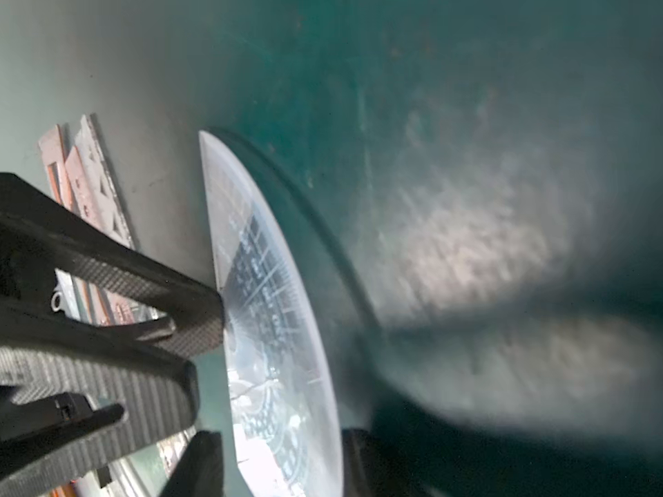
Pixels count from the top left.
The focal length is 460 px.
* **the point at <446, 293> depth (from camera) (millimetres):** 78
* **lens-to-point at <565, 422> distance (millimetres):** 71
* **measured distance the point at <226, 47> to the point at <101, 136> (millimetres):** 100
